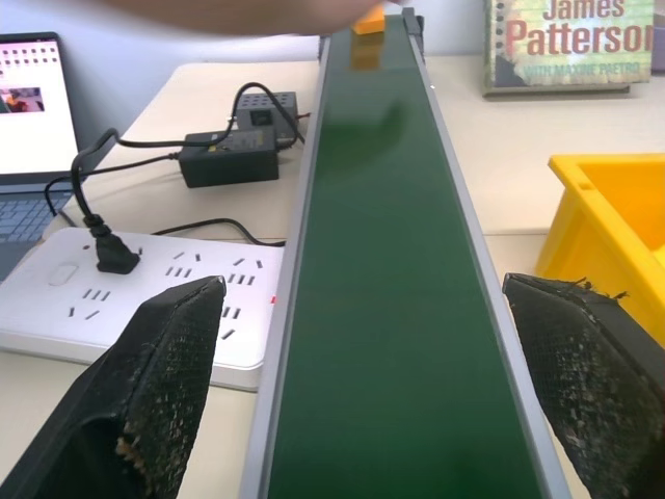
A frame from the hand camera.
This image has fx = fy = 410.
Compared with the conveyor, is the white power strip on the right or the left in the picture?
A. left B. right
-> A
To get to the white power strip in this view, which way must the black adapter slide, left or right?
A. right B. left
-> B
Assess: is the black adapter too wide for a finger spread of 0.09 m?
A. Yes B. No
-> B
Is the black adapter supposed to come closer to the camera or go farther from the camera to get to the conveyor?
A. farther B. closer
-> B
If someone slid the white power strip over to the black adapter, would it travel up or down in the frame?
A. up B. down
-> A
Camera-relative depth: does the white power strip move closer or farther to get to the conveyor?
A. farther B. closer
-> B
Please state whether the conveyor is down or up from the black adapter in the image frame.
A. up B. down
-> B
